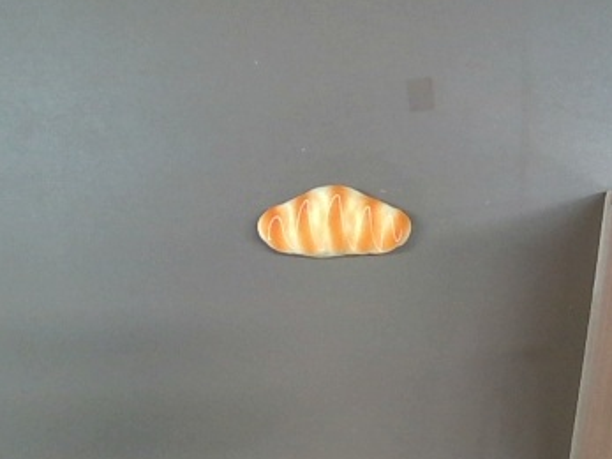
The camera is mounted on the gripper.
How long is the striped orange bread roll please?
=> Lengthwise, the striped orange bread roll comes in at around 0.135m.
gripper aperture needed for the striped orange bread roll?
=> The real-world width of the striped orange bread roll is close to 0.061m.
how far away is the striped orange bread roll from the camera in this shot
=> The striped orange bread roll has a depth from the camera of 0.601m.
